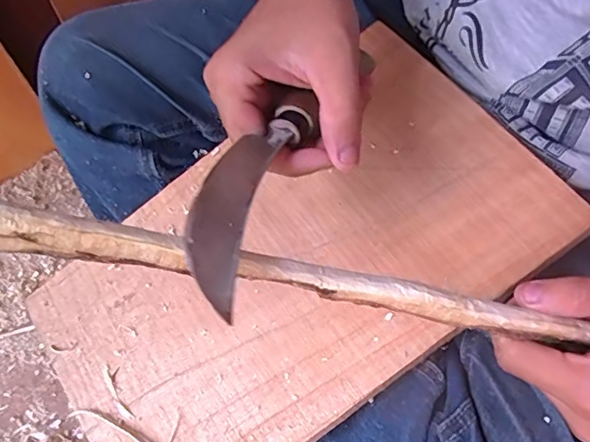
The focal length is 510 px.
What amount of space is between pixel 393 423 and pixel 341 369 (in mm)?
41

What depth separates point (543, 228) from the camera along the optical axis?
0.295m

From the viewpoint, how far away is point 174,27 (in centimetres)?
39.6

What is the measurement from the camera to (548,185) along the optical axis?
30.5 cm

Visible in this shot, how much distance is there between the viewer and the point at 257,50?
0.807 ft

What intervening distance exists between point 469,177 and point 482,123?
3.9 centimetres

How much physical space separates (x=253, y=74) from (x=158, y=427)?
0.703ft

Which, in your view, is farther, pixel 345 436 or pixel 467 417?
pixel 345 436

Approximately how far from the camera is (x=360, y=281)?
215mm

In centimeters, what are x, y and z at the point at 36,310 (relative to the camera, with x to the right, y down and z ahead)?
(-18.5, 6.4, 35.5)

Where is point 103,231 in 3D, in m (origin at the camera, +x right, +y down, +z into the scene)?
(-0.069, 0.004, 0.181)

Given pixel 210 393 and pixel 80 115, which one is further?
pixel 80 115

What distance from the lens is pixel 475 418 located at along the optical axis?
0.842ft

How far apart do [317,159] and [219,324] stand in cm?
13.3

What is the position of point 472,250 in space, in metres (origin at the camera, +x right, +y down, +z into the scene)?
(0.103, 0.018, 0.299)

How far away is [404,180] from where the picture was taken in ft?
1.072

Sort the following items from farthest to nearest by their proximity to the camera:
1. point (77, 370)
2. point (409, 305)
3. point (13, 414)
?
1. point (13, 414)
2. point (77, 370)
3. point (409, 305)

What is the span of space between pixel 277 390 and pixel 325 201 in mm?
123

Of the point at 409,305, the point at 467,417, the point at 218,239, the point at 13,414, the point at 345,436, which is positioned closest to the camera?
the point at 218,239

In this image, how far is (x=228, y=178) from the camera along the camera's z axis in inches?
8.62

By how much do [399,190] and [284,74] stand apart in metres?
0.113

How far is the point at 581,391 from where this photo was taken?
0.743 ft

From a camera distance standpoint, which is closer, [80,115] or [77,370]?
[77,370]
